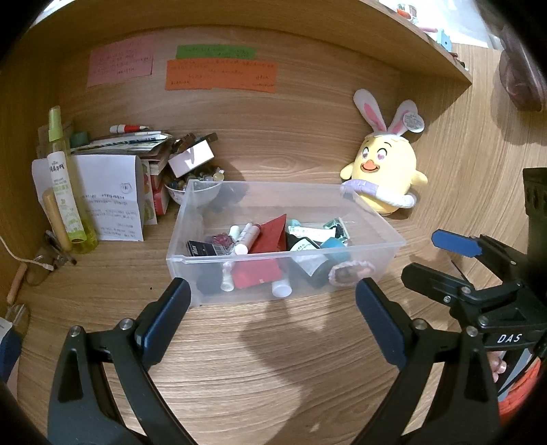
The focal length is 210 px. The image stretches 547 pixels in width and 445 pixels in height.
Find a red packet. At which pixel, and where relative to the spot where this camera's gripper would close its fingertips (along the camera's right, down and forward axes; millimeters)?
(270, 236), offset (-3, -16, 122)

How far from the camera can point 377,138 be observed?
370mm

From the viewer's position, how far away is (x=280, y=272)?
19.1 centimetres

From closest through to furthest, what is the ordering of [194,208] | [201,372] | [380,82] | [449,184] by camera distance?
[201,372]
[194,208]
[449,184]
[380,82]

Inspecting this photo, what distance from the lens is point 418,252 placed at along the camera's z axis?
0.323 metres

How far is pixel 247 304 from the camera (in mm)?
215

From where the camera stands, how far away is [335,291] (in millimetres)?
241

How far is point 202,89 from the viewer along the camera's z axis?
312 millimetres

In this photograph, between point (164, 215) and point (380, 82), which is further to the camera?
point (380, 82)

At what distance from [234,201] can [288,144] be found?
0.631 ft

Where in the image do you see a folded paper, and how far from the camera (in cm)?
(109, 199), 22.8 cm

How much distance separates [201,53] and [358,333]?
1.586 feet

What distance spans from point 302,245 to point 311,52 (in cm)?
37.5

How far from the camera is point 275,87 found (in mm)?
346

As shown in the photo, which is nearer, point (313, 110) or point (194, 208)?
point (194, 208)

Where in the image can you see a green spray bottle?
(65, 185)

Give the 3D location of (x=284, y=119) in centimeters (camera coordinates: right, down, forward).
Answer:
(2.2, -20.5, 38.7)

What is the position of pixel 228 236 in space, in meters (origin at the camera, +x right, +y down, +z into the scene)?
(-0.057, 0.020, 0.267)

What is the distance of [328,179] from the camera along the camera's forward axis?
1.613 ft

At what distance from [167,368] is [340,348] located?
167mm

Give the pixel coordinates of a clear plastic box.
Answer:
(376, 219)
